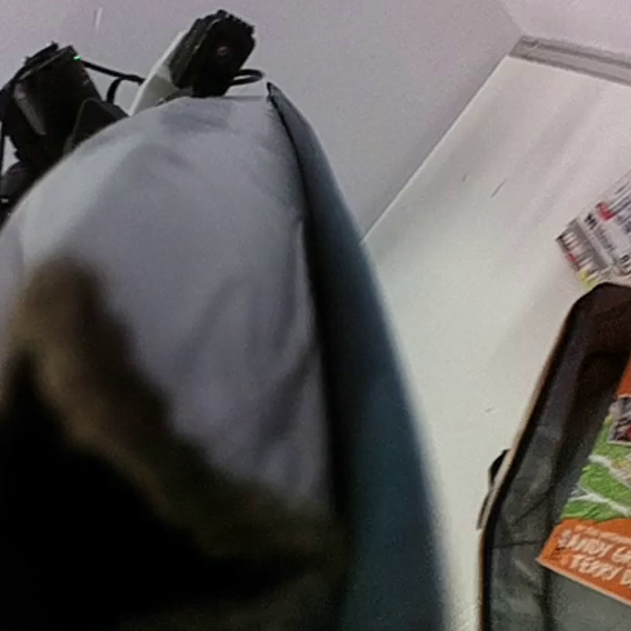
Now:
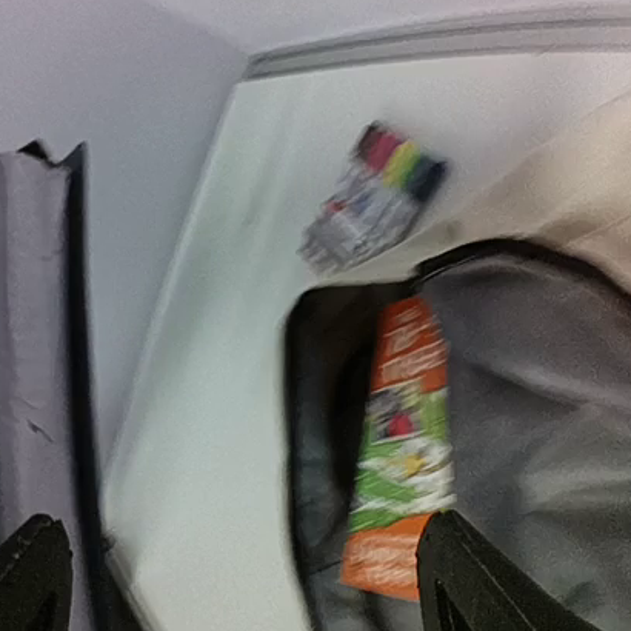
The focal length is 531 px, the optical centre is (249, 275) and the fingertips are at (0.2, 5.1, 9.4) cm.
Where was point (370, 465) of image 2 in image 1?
[601, 461]
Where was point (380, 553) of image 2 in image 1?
[589, 544]
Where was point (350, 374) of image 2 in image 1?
[584, 369]
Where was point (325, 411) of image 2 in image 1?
[570, 397]
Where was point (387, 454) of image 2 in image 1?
[619, 455]
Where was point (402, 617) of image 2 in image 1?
[574, 608]
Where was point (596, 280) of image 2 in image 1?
out of view
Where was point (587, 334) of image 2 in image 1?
out of view
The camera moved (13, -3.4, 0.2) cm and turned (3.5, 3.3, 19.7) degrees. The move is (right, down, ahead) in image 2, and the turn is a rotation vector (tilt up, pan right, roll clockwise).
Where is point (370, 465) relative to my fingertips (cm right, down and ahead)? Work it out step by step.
In image 1: (601, 461)
Lens distortion: too large to triangulate
Depth by eye ≈ 32.9 cm
Right of the camera ≈ 8.0 cm
Down from the camera ≈ 12.5 cm
Offset = (right, down, depth) − fingertips = (8.0, 12.5, 32.9) − (0.2, 5.1, 9.4) = (7.8, 7.4, 23.5) cm
Between the fingers? no
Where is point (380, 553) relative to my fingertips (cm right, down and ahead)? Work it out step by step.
In image 1: (589, 544)
Lens distortion: too large to triangulate
Depth by eye ≈ 30.1 cm
Right of the camera ≈ 8.4 cm
Down from the camera ≈ 17.7 cm
Offset = (right, down, depth) − fingertips = (8.4, 17.7, 30.1) − (0.2, 5.1, 9.4) = (8.2, 12.6, 20.7) cm
Between the fingers? no
